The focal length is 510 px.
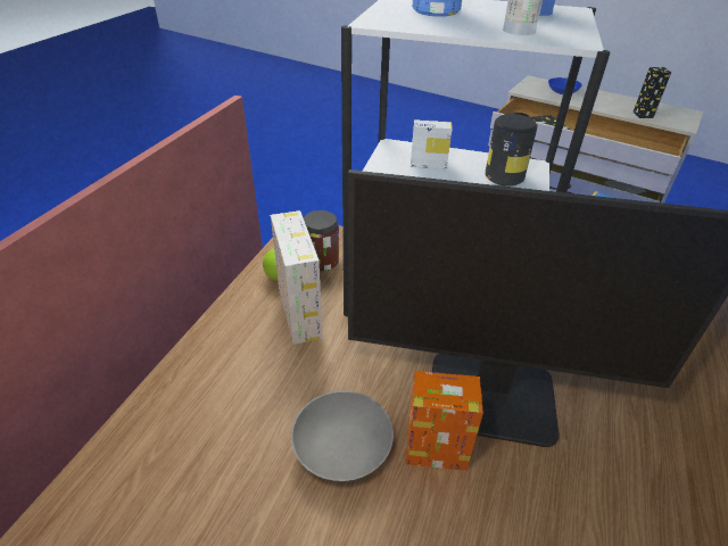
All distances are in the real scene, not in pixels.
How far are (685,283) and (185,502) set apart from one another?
0.78m

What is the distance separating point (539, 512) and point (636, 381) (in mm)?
261

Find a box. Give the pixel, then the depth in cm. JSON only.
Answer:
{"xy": [443, 420], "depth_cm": 72.7}

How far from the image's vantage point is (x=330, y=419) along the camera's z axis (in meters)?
0.87

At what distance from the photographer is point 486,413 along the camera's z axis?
2.878ft

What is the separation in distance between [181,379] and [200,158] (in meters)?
0.49

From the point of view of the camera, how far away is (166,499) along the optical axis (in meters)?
0.76

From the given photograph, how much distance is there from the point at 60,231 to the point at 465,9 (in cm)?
74.4

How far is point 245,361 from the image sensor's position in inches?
38.19

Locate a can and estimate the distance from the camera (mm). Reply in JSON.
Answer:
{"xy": [510, 149], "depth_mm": 885}

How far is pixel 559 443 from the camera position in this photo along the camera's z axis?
2.779 feet

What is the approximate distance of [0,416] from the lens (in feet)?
2.63

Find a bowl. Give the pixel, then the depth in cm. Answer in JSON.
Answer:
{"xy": [341, 436], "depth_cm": 84.4}

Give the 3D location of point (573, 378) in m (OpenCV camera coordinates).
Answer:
(0.394, 0.197, 0.953)

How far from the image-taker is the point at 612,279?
70.4cm

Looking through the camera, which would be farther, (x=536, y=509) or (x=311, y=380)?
(x=311, y=380)

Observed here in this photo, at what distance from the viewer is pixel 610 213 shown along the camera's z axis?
64.3 cm

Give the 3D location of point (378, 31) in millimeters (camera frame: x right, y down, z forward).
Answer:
(20, -337, 708)

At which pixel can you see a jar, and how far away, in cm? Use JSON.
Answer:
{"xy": [324, 237], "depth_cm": 111.6}

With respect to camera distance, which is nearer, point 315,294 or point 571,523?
point 571,523

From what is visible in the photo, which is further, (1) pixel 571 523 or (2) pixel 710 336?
(2) pixel 710 336
